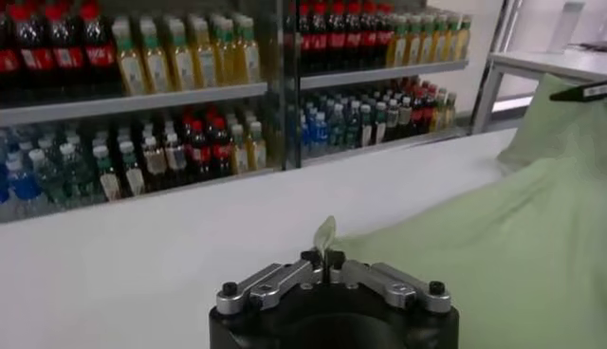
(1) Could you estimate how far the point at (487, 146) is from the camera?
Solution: Around 50cm.
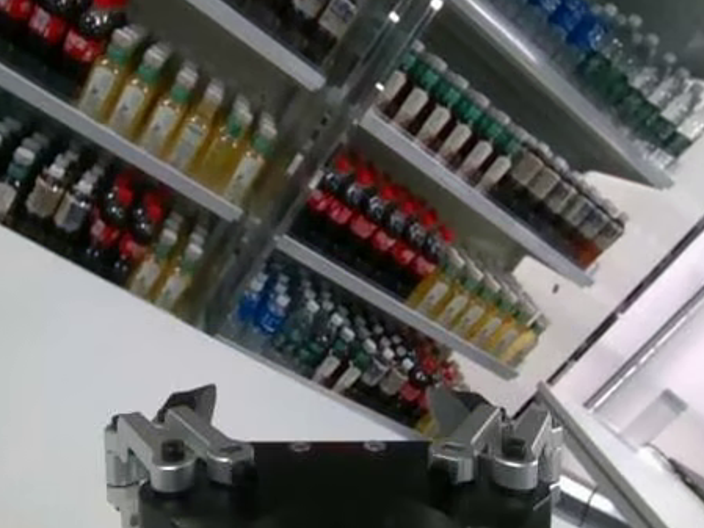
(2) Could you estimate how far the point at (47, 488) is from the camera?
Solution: Around 28cm.
